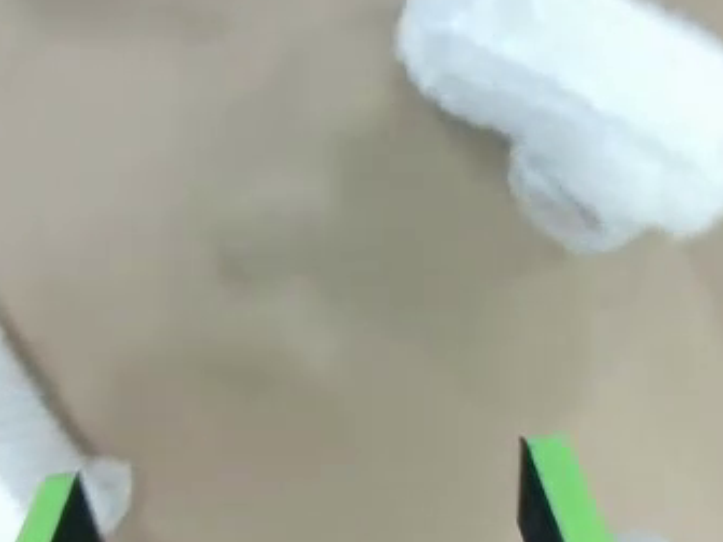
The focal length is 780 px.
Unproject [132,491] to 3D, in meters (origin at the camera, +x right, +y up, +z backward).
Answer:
(-0.122, -0.120, -0.400)

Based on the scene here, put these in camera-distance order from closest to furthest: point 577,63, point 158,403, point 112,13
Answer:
point 577,63 < point 112,13 < point 158,403

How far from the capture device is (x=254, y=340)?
1.272ft

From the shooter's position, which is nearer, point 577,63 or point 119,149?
point 577,63

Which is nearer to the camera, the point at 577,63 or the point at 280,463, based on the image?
the point at 577,63

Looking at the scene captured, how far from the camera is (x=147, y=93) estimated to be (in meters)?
0.373

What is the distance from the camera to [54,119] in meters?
0.376

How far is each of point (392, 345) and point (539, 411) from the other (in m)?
0.083

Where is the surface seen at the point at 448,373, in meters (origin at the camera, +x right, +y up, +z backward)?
(0.044, -0.051, -0.387)

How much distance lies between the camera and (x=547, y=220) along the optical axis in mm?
357

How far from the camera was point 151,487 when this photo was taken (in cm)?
40.0

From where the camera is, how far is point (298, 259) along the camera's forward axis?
38.2cm

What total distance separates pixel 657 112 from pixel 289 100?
0.174 meters

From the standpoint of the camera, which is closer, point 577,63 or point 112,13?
point 577,63

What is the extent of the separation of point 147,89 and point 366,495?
23.6 centimetres

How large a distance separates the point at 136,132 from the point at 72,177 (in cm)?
4.2

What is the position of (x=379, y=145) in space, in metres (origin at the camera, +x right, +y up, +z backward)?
(0.009, 0.060, -0.374)

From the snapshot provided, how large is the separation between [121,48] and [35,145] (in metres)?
0.068

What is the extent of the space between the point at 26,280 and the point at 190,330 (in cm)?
9.3

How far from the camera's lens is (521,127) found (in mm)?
314

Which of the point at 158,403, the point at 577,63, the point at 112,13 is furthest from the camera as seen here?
the point at 158,403

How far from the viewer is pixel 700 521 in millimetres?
394

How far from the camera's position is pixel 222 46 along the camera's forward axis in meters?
0.369
